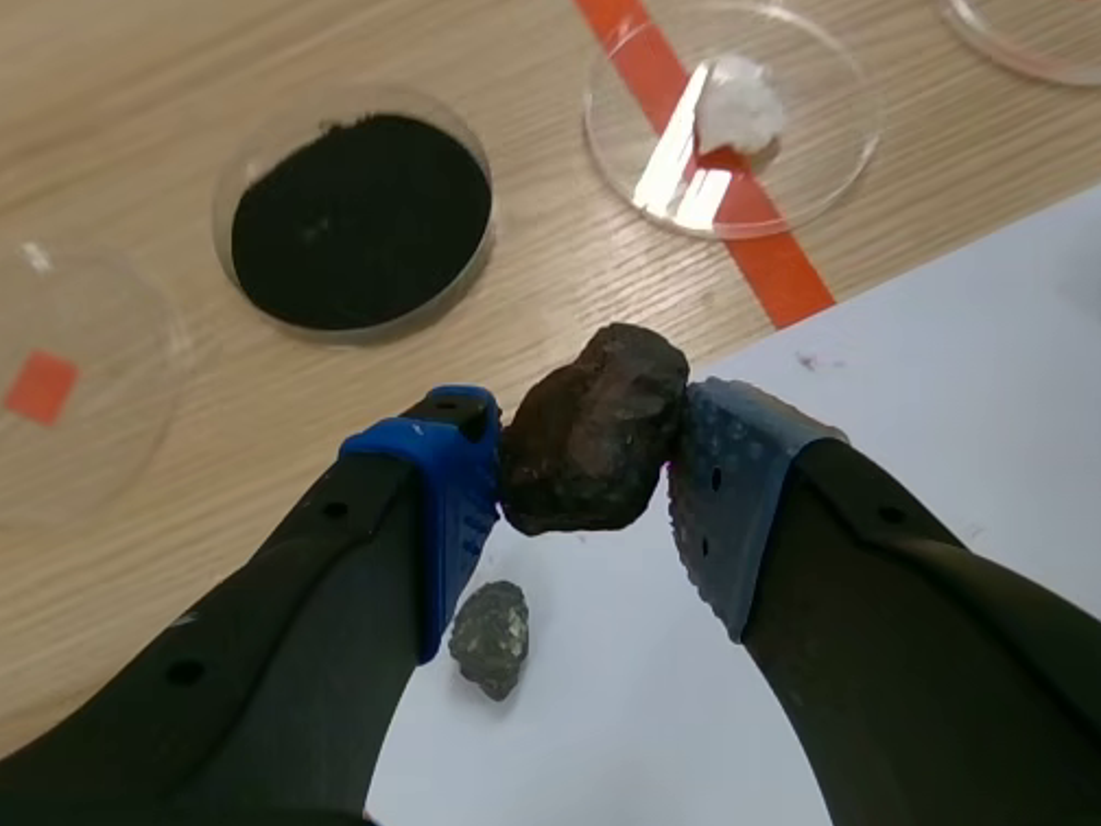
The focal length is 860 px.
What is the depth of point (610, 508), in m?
0.140
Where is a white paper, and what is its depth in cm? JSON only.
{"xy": [940, 433], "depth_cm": 23.7}
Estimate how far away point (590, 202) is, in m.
0.269
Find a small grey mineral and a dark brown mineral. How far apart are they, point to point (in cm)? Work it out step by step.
Small grey mineral: at (492, 636), depth ≈ 21.1 cm
Dark brown mineral: at (597, 433), depth ≈ 13.8 cm
Difference in the image plane ≈ 5.4 cm
Depth difference = 21.1 − 13.8 = 7.3 cm
Distance = √(difference in the image plane² + depth difference²) = √(5.4² + 7.3²) = 9.1 cm
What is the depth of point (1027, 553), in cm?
22.5
